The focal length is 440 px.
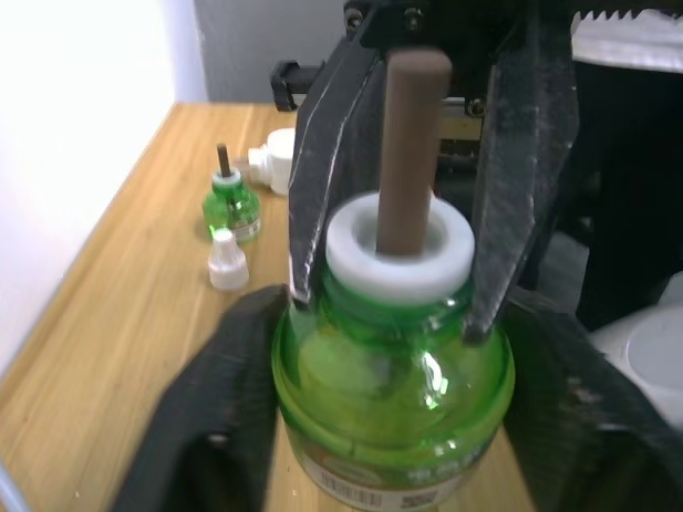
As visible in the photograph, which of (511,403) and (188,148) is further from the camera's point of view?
(188,148)

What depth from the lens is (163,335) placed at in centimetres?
31.1

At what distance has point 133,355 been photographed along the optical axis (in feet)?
0.974

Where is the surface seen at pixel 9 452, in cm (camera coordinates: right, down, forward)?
(-18.6, 11.1, 24.3)

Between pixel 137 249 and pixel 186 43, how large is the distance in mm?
509

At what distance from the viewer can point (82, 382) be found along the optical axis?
280 mm

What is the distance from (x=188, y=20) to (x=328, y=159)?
2.687ft

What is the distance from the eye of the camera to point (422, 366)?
6.4 centimetres

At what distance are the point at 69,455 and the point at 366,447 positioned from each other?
0.832ft

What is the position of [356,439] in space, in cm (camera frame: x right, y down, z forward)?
(0.2, 2.7, 6.5)

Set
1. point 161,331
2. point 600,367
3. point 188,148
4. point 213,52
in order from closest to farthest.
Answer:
point 600,367 < point 161,331 < point 188,148 < point 213,52

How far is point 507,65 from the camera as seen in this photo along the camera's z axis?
81mm

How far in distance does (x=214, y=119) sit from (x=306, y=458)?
575 millimetres

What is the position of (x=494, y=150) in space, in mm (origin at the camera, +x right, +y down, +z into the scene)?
(25, -17, 70)

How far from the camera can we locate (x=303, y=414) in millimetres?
68

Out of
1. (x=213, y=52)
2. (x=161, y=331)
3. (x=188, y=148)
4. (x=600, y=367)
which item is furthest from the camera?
(x=213, y=52)

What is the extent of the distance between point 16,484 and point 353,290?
26.9cm

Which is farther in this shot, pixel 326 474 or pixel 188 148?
pixel 188 148

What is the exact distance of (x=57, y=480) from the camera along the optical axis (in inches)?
9.20

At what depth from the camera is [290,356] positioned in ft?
0.233

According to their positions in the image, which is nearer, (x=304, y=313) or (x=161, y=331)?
(x=304, y=313)

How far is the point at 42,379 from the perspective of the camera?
0.917 ft

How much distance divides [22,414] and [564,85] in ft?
1.057
